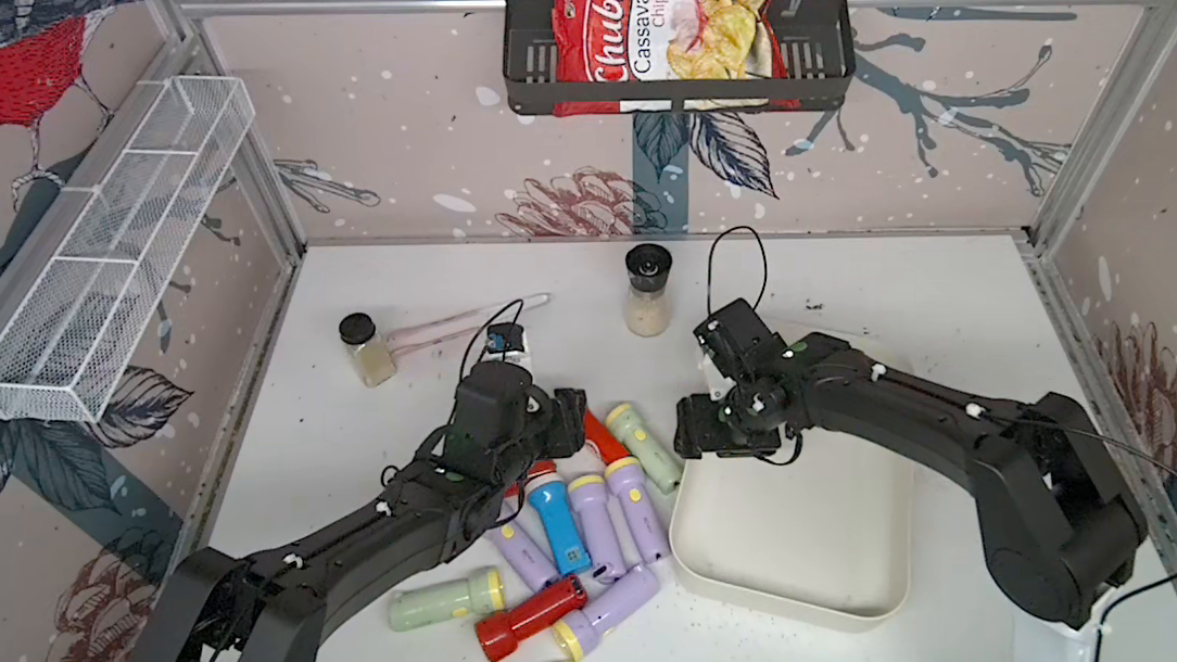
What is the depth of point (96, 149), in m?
0.829
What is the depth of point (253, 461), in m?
0.998
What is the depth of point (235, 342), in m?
1.152
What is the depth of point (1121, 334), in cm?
109.0
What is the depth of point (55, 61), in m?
0.790
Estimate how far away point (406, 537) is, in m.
0.577
